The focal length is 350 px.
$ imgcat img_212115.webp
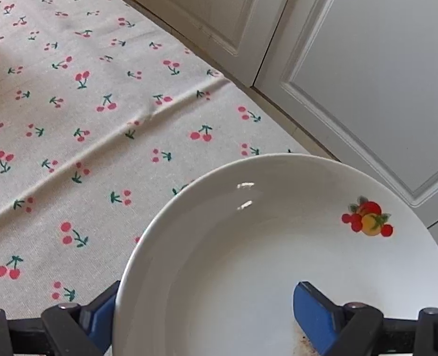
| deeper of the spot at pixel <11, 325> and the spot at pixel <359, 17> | the spot at pixel <359, 17> |
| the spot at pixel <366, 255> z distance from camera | 18 cm |
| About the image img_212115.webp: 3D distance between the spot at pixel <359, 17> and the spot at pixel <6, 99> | 65 cm |
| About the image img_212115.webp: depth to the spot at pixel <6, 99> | 23 cm |
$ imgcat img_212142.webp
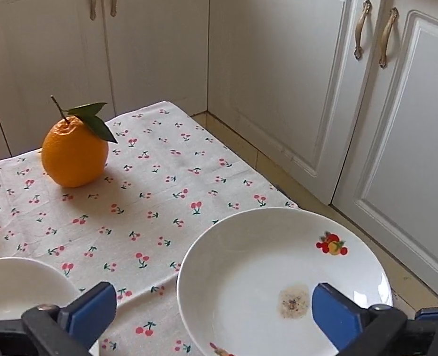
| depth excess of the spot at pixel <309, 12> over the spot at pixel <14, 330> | 73 cm |
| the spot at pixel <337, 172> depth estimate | 96 cm |
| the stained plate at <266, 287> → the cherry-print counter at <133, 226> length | 15 cm |
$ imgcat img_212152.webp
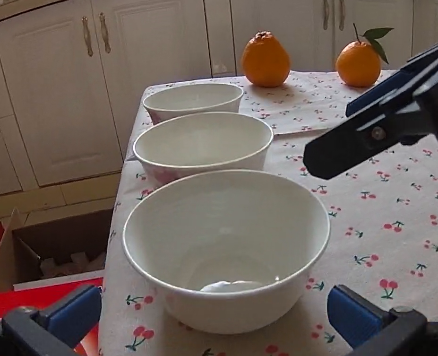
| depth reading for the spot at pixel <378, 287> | 20 cm |
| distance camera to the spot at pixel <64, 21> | 104 cm |
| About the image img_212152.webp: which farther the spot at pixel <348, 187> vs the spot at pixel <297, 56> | the spot at pixel <297, 56> |
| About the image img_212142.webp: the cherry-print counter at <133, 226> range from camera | 36 cm |
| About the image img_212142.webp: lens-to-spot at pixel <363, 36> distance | 71 cm |
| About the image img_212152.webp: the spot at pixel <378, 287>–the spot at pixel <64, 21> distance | 121 cm |
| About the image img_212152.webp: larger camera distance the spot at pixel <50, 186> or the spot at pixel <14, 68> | the spot at pixel <50, 186> |
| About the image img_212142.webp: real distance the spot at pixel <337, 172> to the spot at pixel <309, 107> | 20 cm |
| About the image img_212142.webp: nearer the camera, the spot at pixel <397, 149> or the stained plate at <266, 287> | the stained plate at <266, 287> |
